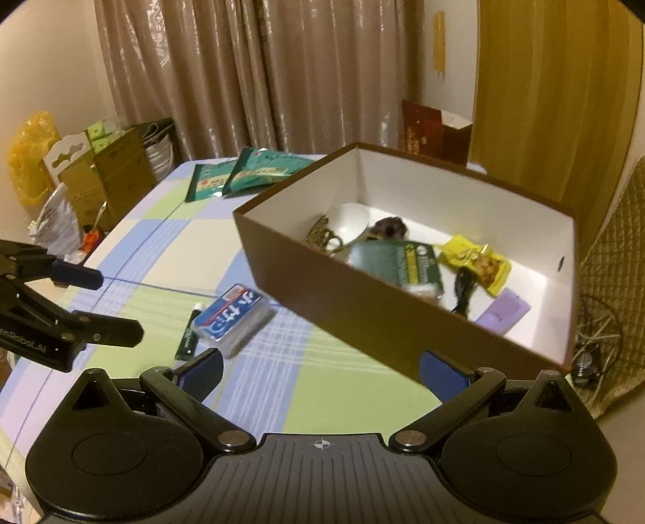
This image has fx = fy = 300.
What distance is point [384, 411] from the camera at? Measure in centimetres. Format: JSON

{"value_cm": 26.2}

How far is point [458, 198] from me, looking through this camera? Measure in centimetres. Format: JSON

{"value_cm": 38.1}

Point [392, 52] closer than point [218, 83]? Format: JSON

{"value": true}

